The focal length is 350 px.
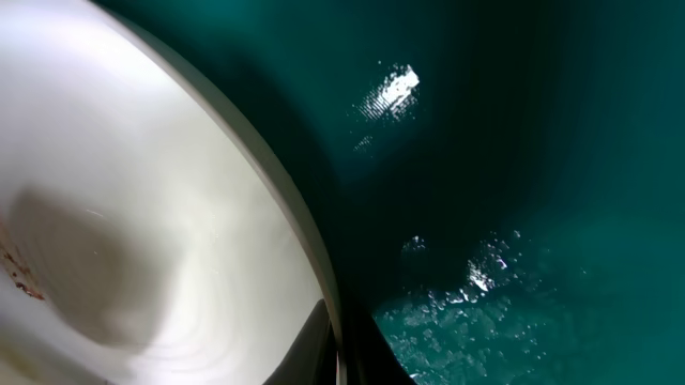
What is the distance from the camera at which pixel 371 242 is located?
89mm

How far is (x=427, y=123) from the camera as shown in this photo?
74mm

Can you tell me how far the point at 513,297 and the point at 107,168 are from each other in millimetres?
117

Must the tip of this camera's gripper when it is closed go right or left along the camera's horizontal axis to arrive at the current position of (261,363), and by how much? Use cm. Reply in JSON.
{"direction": "left", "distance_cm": 2.6}

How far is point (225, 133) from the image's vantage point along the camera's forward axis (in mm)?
85

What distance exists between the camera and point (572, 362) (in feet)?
0.292

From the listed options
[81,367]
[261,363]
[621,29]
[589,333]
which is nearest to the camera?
[621,29]

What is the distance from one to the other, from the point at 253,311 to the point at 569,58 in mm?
102

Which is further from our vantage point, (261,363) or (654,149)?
(261,363)

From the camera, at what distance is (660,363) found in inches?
3.23

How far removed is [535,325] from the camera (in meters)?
0.088

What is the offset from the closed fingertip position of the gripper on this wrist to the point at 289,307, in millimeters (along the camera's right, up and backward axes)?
(-15, 0, -8)

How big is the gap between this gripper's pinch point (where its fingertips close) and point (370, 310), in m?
0.010

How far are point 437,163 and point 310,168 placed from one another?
0.030 m

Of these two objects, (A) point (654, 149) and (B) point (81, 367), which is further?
(B) point (81, 367)

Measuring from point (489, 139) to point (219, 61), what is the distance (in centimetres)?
6.2

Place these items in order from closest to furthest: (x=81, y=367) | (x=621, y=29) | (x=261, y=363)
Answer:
1. (x=621, y=29)
2. (x=261, y=363)
3. (x=81, y=367)

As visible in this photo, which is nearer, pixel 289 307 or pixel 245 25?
pixel 245 25

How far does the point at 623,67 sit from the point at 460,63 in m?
0.027

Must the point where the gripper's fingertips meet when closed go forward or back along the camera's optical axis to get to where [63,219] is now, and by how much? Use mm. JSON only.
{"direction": "forward", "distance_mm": 21}

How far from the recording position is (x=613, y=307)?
80mm

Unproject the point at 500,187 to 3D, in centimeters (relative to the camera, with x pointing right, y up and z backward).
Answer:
(3.5, 0.1, -7.6)

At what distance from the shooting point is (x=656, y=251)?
7.2cm

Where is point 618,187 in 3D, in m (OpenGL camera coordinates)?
(0.056, 0.001, -0.069)

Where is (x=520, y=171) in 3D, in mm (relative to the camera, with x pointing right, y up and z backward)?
(38, 4, -73)

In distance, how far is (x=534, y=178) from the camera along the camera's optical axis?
0.073m

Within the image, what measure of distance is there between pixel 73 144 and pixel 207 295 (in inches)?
2.36
